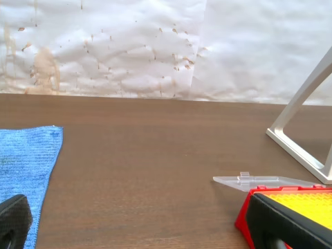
Measured left/right from the fingertips, the tip box at (314, 203) sits 20.6 cm to the right.
Along where the gripper points, the separation between its tips and the tip box at (314, 203) is 13.7 cm.
